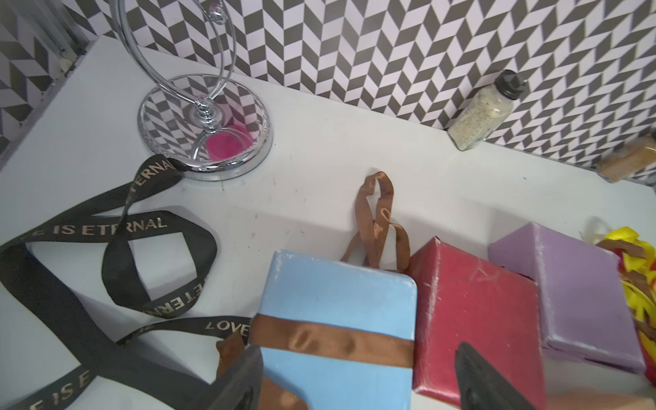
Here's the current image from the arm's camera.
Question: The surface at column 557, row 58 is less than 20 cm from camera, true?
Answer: No.

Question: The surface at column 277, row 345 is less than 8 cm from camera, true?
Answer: No.

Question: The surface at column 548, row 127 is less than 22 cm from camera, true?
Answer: No.

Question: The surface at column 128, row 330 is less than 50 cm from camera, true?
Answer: Yes.

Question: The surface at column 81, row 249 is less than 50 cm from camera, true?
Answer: Yes.

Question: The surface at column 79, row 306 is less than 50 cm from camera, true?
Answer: Yes.

